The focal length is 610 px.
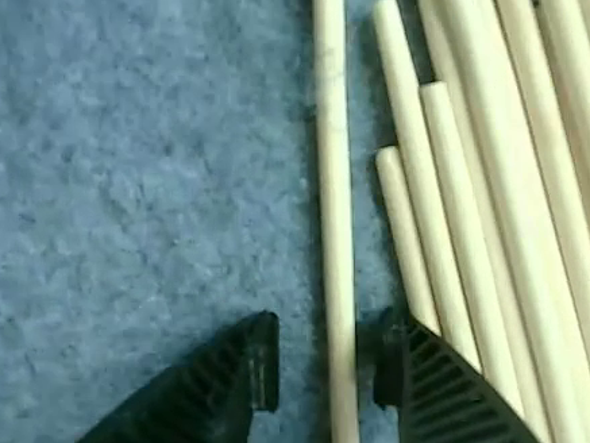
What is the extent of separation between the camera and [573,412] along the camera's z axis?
0.383ft

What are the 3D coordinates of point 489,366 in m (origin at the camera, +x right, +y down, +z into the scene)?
(0.038, 0.028, 0.118)

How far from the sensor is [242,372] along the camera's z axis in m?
0.10

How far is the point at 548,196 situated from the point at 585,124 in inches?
0.57

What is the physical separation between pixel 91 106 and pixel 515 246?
84 mm

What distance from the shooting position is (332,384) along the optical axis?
0.12 m

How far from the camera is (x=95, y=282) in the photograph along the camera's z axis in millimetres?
120

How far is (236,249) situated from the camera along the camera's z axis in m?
0.12

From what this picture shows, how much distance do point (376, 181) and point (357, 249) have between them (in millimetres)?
14

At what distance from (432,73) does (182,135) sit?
0.05 meters

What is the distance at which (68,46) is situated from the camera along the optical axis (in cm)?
11.5

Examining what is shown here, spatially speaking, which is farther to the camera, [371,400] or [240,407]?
[371,400]

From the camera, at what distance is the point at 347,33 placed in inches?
4.43

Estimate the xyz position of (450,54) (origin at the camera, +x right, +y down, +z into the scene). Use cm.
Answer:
(2.8, -3.0, 11.0)

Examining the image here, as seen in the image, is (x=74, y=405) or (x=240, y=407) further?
(x=74, y=405)

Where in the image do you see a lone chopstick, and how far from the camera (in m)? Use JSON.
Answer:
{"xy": [331, 164], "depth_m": 0.114}

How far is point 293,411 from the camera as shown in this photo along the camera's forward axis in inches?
4.85
